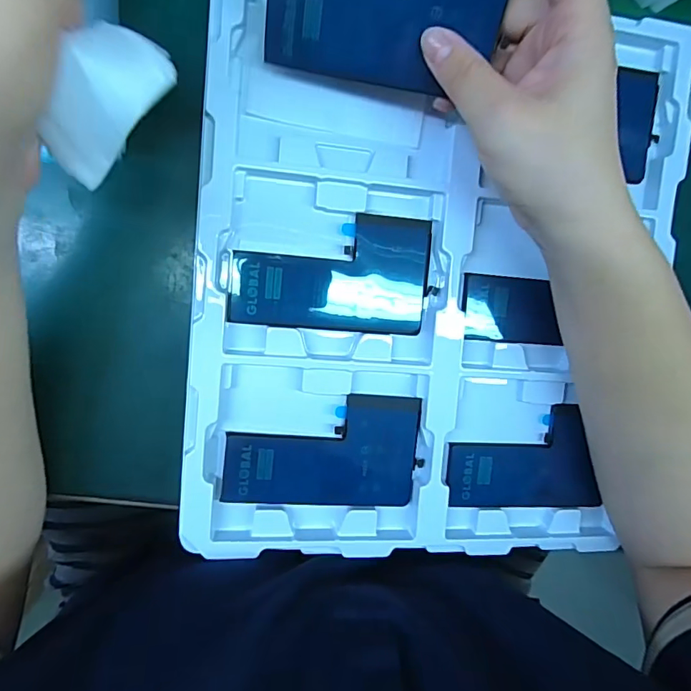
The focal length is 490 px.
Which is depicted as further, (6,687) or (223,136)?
(223,136)

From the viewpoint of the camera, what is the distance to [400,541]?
28.8 cm

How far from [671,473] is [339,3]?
0.29 m

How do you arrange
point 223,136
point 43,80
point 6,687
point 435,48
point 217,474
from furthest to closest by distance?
point 217,474
point 223,136
point 435,48
point 6,687
point 43,80

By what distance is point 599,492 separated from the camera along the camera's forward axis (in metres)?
0.30

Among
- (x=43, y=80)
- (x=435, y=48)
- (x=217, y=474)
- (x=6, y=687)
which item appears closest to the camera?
(x=43, y=80)

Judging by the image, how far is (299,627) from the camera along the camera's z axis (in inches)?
8.73

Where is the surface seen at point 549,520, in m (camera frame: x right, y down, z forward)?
(0.129, 0.111, 0.313)

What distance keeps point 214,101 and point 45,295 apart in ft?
0.47

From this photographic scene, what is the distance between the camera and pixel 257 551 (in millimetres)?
271

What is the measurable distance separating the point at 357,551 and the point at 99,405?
0.567 feet

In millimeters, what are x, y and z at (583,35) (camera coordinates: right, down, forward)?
(95, -124, 192)

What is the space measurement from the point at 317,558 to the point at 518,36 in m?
0.28

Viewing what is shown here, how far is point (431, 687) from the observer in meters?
0.20

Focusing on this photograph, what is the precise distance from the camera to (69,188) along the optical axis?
0.856 ft

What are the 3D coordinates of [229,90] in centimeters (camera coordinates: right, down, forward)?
(-5.9, -13.0, 24.3)

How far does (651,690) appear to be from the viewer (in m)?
0.22

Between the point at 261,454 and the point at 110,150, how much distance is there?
6.61 inches

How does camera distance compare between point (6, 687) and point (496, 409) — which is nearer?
point (6, 687)

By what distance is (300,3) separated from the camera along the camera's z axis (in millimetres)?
222

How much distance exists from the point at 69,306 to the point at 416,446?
217 millimetres

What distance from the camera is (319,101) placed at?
0.853 ft

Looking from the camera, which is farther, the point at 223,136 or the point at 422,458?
the point at 422,458
